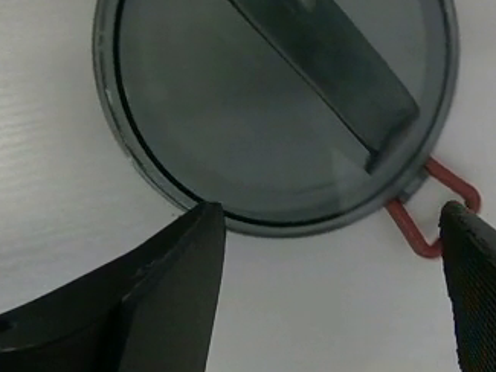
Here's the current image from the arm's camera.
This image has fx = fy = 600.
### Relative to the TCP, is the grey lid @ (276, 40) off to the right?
No.

